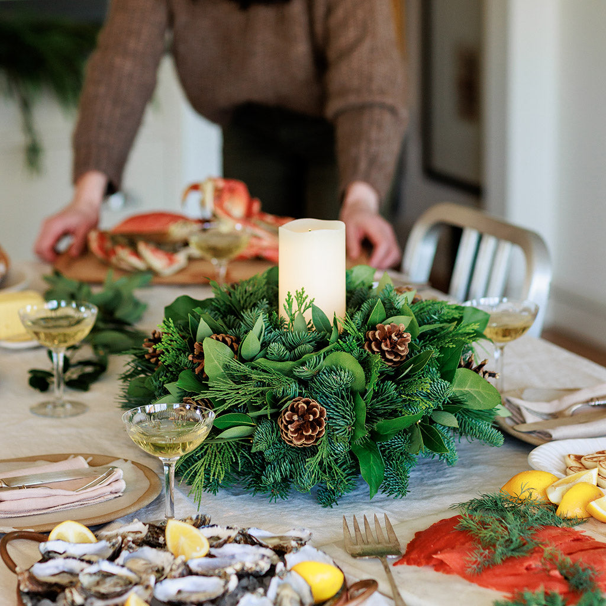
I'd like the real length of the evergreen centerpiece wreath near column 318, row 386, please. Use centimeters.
43 cm.
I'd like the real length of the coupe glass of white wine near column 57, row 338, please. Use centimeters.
17 cm.
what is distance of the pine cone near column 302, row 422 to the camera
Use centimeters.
130 cm.
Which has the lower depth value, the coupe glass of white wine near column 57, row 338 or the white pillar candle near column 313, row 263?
The white pillar candle.
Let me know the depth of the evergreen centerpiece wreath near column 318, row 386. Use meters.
1.32 m.
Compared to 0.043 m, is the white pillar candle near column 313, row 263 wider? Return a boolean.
True
